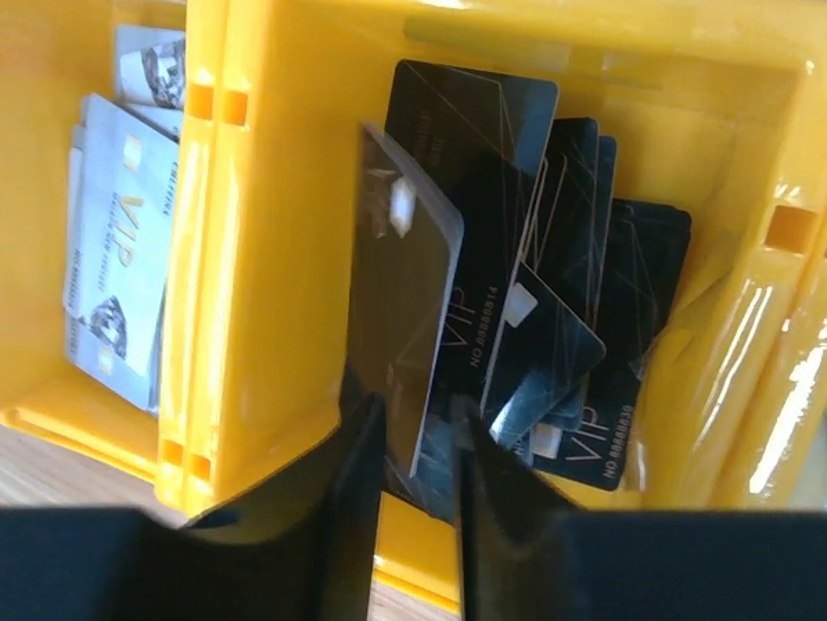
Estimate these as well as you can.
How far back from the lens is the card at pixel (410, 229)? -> 16.0 cm
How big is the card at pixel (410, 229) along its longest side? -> 9.1 cm
